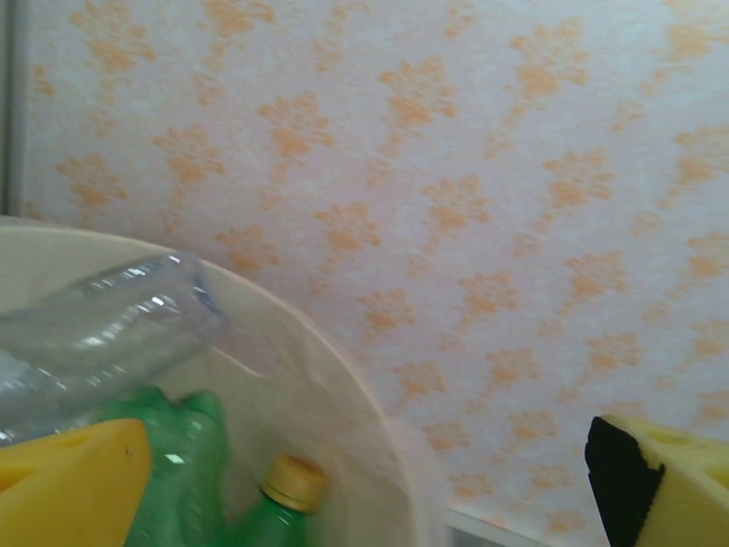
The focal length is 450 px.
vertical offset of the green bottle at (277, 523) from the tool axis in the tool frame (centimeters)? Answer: Go 13.9cm down.
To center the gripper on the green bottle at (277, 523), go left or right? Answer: I'd say left.
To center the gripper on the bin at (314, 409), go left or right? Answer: I'd say left.
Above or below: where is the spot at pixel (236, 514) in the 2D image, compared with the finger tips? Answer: In the 2D image, the spot at pixel (236, 514) is below the finger tips.
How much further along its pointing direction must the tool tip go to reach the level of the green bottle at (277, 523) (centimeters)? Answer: Something like 7.8cm.
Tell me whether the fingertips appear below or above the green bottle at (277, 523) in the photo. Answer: The fingertips appear above the green bottle at (277, 523) in the photo.
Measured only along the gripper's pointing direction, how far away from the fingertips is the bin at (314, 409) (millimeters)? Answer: About 117mm along the axis.
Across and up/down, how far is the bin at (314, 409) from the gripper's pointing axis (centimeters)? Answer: You'd move 2.7cm left and 10.0cm down.
